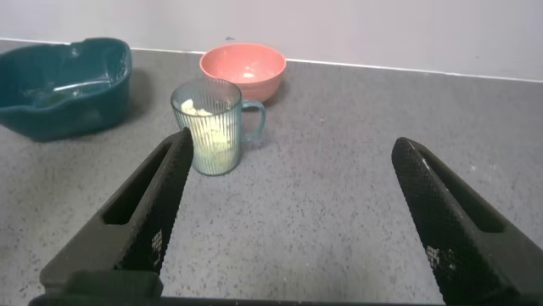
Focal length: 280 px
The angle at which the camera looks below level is 44°.
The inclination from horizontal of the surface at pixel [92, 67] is 77°.
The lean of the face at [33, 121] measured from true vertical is 20°.
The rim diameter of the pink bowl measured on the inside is 13.5 centimetres.
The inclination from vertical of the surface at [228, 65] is 28°.
